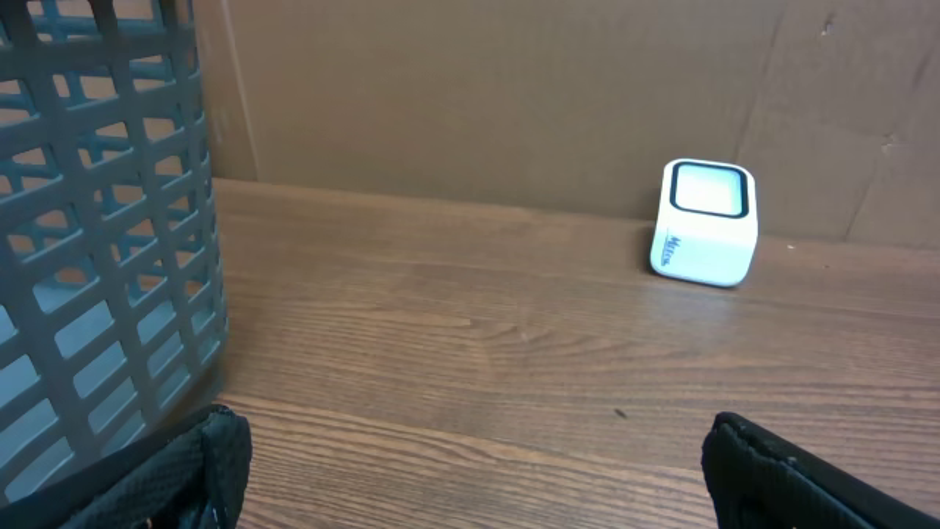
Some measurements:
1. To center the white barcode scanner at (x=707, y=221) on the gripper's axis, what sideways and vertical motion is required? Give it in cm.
To center the white barcode scanner at (x=707, y=221) on the tool axis, the gripper moves 21.9 cm right and 8.6 cm down.
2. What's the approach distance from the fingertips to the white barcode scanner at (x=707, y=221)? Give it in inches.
For the fingertips to be even with the white barcode scanner at (x=707, y=221), the arm must advance 13.7 in.
